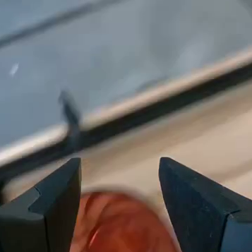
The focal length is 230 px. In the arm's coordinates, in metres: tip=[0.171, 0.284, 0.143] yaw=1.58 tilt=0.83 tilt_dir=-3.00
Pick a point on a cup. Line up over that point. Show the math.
Cup: pixel (113, 227)
Going straight down, the gripper lands at: (132, 210)
Offset right in the picture: about -0.020 m
Offset up in the picture: about -0.016 m
Picture right, in the arm's axes = (cos(yaw), sin(yaw)) = (cos(1.58), sin(1.58)) = (-0.009, 1.000)
Picture up, in the arm's axes = (-sin(yaw), cos(yaw)) = (-1.000, -0.009)
Move = offset right * picture right + offset up * picture up = -0.020 * (-0.009, 1.000) + (-0.016) * (-1.000, -0.009) = (0.016, -0.020) m
Target = tip + move = (0.171, 0.284) + (0.016, -0.020) = (0.187, 0.264) m
Distance to move = sqrt(0.016^2 + (-0.020)^2) = 0.026 m
Lined up already (within 0.02 m)? 0.026 >= 0.02, so no
